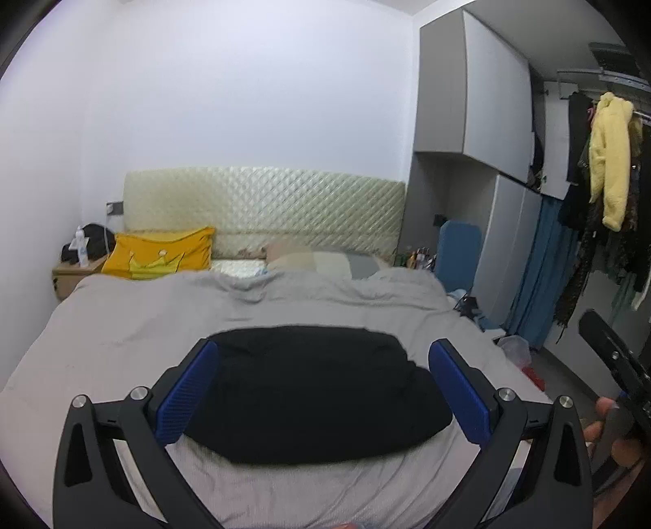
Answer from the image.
From the viewpoint, the spot at pixel (394, 116) is farther than the spot at pixel (204, 309) by approximately sixty-one centimetres.
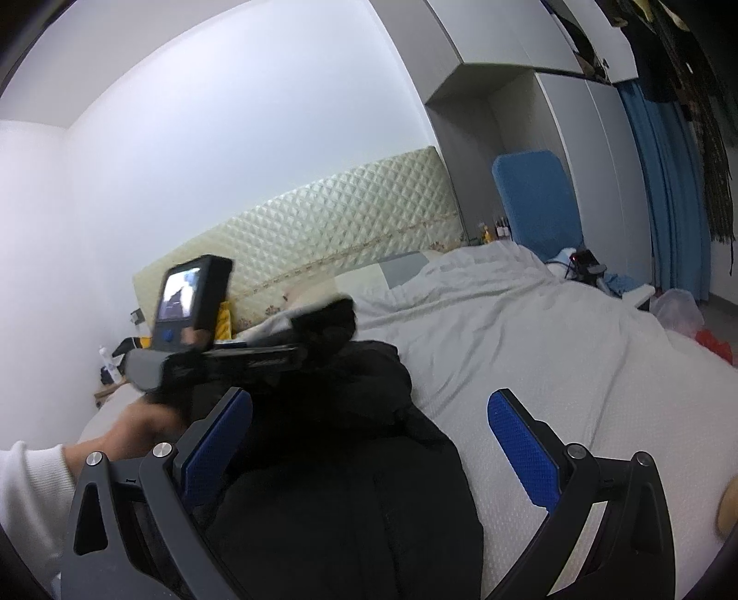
From the viewpoint, the spot at pixel (276, 226) is farther than the spot at pixel (400, 447) by approximately ninety centimetres.
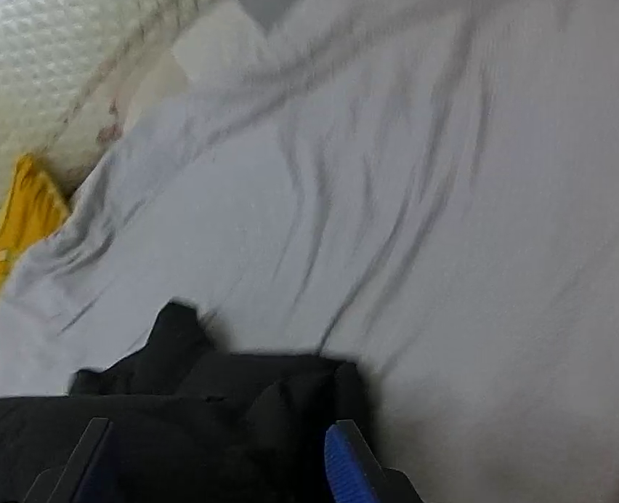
From the viewpoint, the spot at pixel (66, 102) is farther than the spot at pixel (479, 65) by approximately sixty-one centimetres.
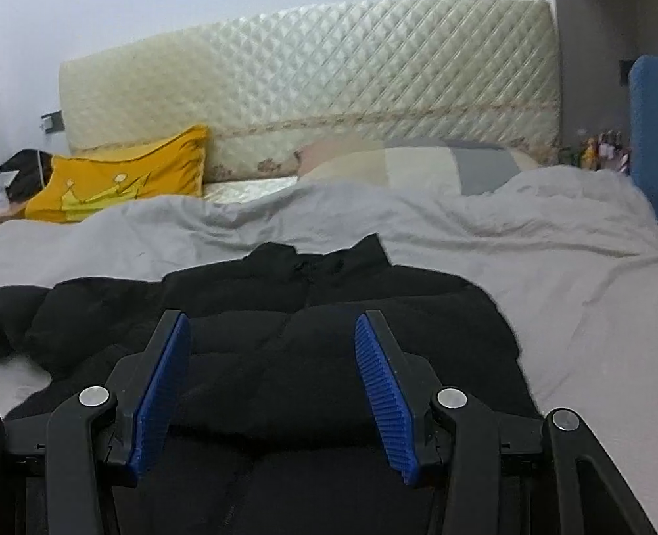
From the viewpoint, the spot at pixel (114, 213) is farther than the spot at pixel (322, 273) by approximately nineteen centimetres.
